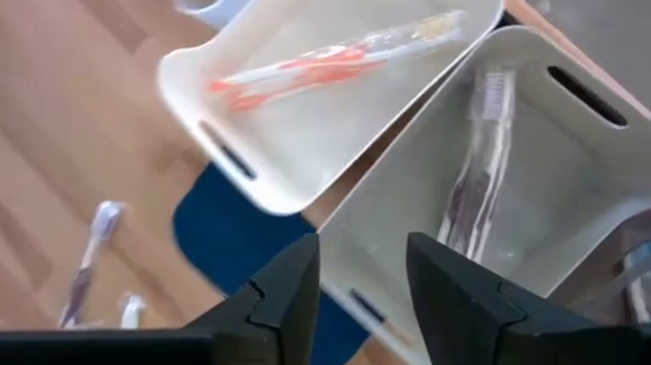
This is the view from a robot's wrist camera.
Would you say the spot at [482, 124] is behind the spot at [361, 82], depth-wise, from the camera's view? Answer yes or no. Answer: no
What's the distance to the spot at [293, 179] from the camera position? Answer: 31.2 centimetres
Tell me the distance from the camera to the spot at [309, 79]. Answer: 28.3 centimetres
I'd like the distance from the camera to the spot at [322, 12]. Answer: 29.9 centimetres
Depth of the spot at [526, 29] from the viewer? Answer: 20.9 centimetres
depth of the spot at [518, 179] Answer: 28.3 centimetres
